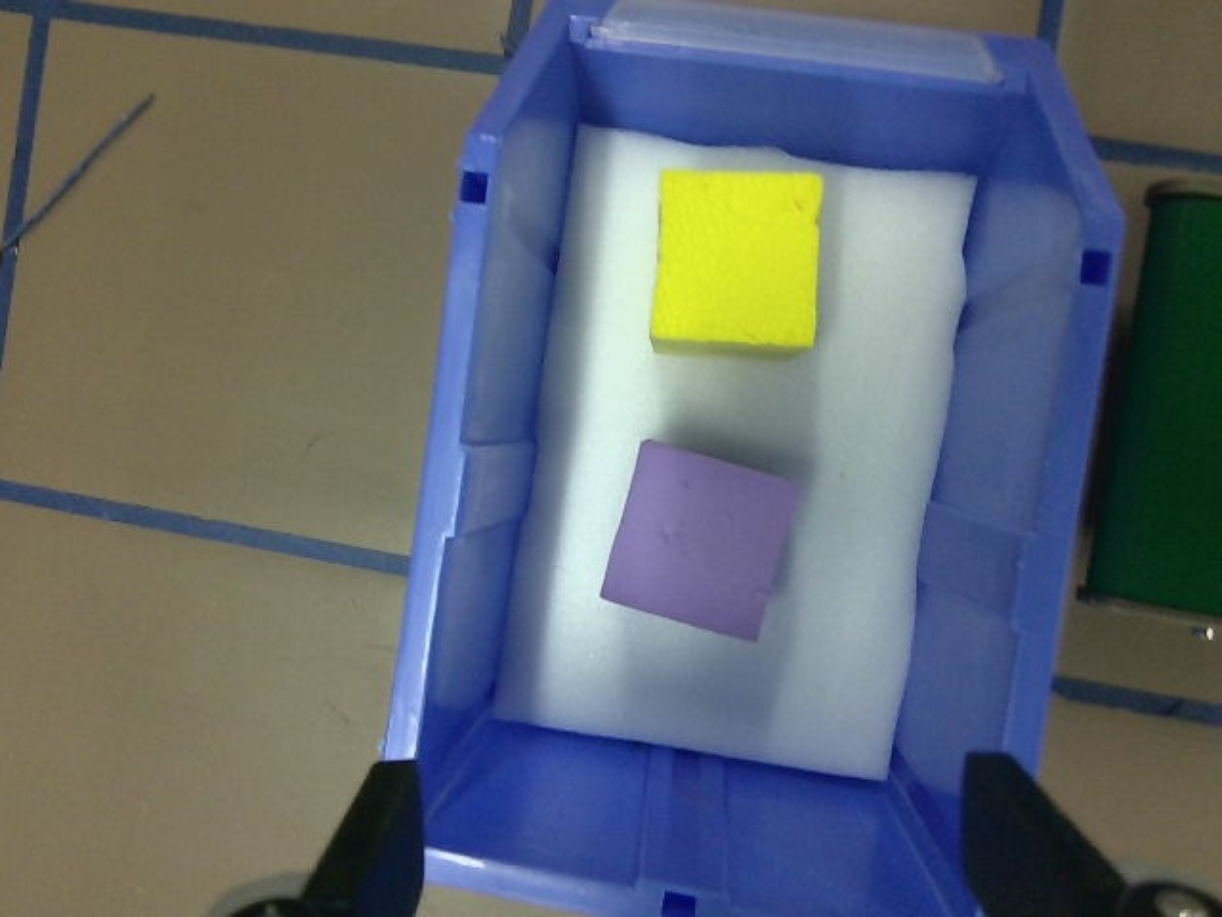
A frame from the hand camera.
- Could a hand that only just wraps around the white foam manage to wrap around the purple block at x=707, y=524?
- Yes
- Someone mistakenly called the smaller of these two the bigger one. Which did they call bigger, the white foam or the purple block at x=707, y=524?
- The purple block
